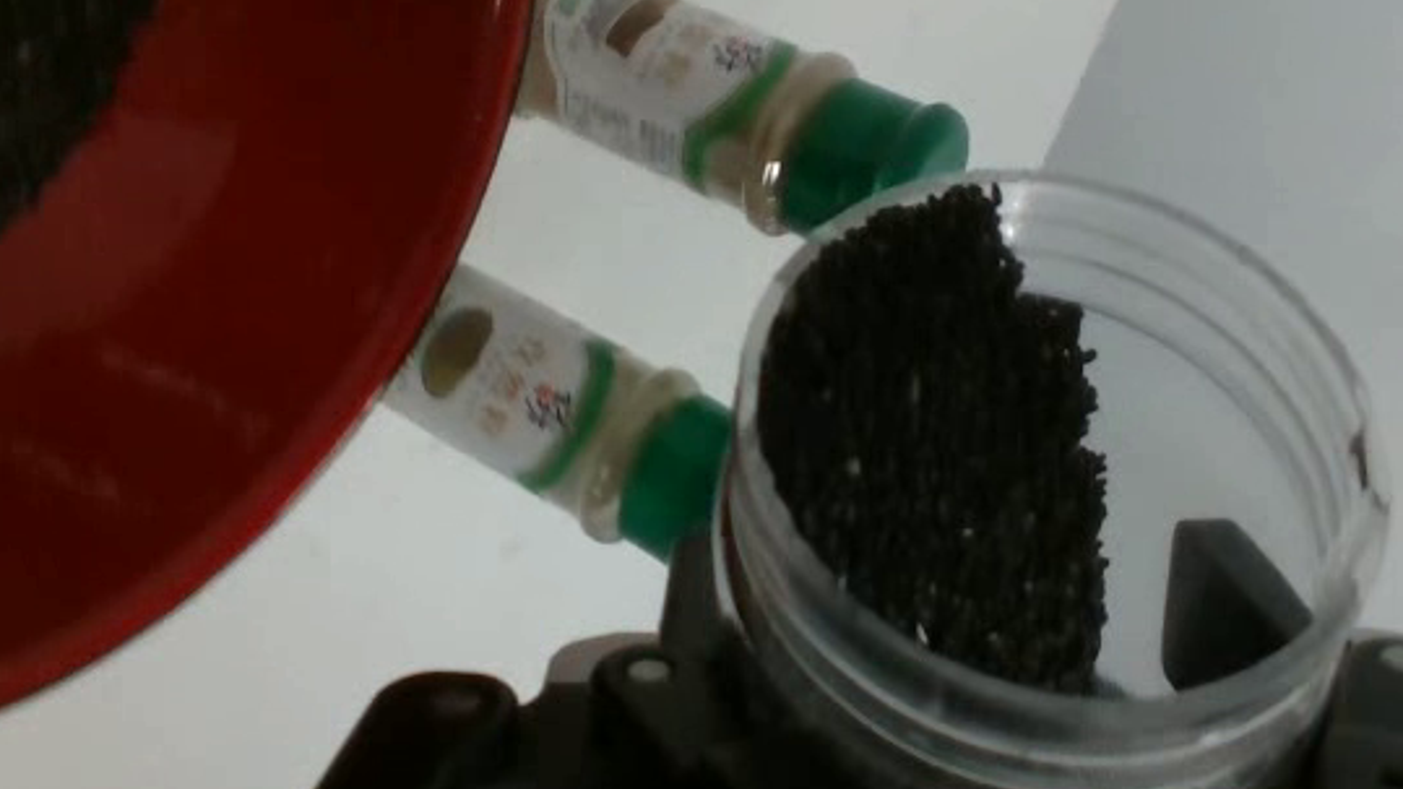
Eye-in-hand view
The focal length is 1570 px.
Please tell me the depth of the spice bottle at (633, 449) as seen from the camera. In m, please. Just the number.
0.301
